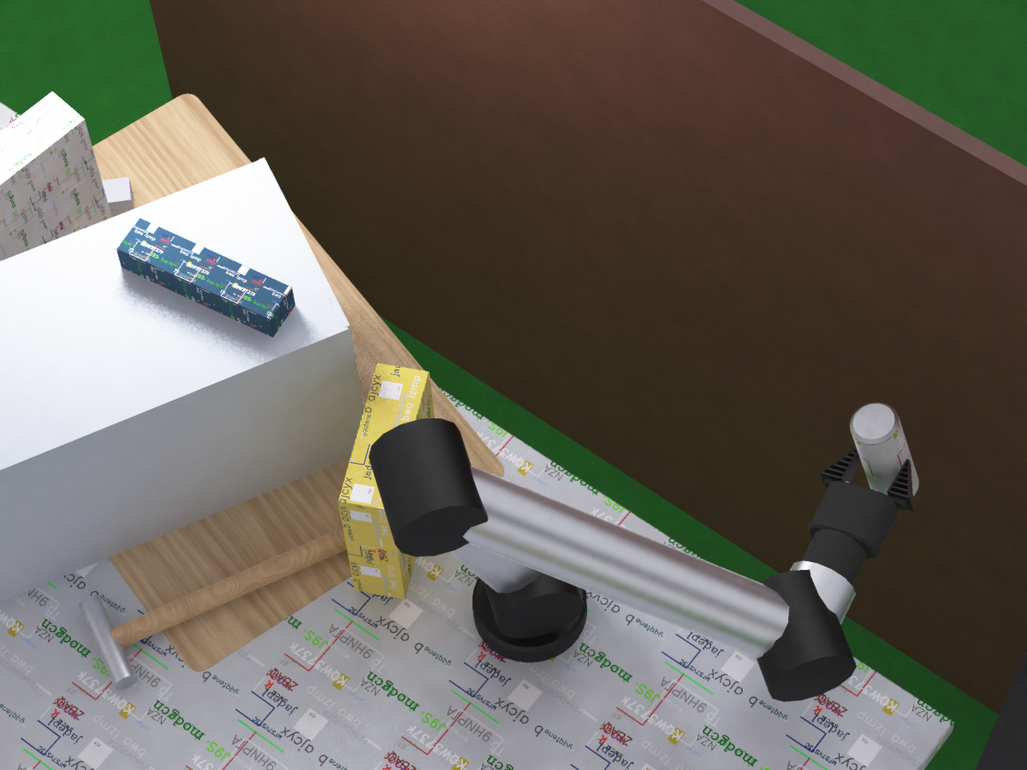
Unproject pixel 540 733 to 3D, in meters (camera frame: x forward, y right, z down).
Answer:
(3.146, 0.029, 0.378)

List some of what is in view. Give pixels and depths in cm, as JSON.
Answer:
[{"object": "cube", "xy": [119, 195], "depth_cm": 348.6}, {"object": "can", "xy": [881, 445], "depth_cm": 308.1}]

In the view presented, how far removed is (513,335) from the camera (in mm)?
4034

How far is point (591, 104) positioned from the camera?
3.416 metres

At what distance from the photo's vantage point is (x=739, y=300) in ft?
11.598

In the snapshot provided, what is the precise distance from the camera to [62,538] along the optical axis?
319.7 cm

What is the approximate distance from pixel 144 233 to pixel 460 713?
62.4 centimetres

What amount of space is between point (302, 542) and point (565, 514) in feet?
1.475

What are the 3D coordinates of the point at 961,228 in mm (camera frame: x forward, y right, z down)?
(3099, 479, -167)

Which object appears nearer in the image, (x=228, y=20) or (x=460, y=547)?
(x=460, y=547)

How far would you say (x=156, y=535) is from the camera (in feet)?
10.760

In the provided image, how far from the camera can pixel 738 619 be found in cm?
298.8

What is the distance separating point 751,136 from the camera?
10.617ft

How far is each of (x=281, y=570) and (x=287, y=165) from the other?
3.322ft

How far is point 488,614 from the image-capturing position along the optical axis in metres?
3.182

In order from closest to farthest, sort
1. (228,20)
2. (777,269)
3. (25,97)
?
(777,269) < (228,20) < (25,97)

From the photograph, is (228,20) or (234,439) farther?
(228,20)

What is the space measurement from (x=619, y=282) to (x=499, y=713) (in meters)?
0.750
